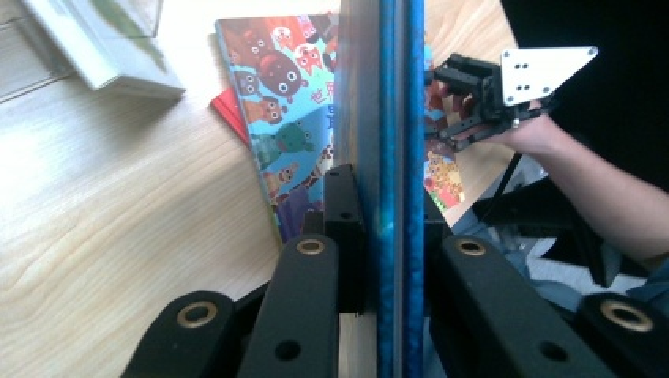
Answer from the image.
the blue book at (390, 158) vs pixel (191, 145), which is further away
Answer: pixel (191, 145)
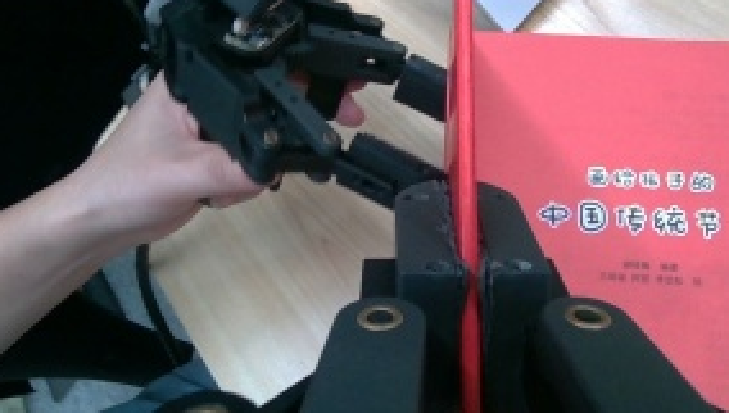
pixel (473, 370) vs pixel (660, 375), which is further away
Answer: pixel (473, 370)
